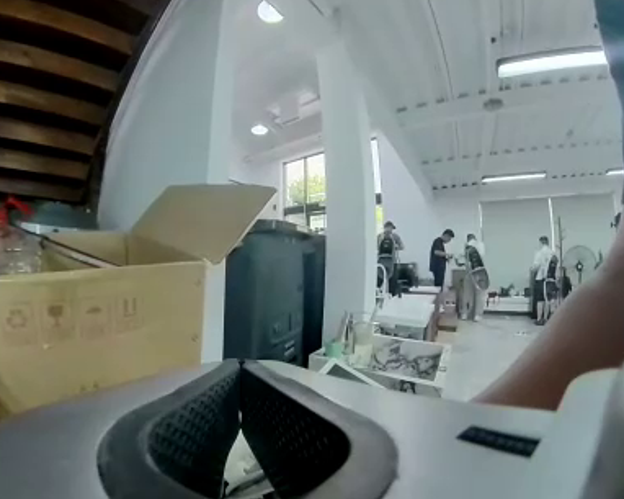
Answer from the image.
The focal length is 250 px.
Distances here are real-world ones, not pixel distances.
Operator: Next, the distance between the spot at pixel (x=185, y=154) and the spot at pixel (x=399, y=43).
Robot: 2.18 m
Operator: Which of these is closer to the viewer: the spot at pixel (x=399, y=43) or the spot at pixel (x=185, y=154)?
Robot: The spot at pixel (x=185, y=154)
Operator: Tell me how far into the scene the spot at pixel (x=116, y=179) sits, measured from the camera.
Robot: 1.38 m
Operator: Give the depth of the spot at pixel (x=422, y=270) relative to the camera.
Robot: 6.50 m
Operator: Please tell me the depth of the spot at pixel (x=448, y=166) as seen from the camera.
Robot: 4.69 m
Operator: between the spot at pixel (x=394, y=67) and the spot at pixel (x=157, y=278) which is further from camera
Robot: The spot at pixel (x=394, y=67)
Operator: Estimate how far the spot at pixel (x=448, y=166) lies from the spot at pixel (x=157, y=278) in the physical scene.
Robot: 5.50 m
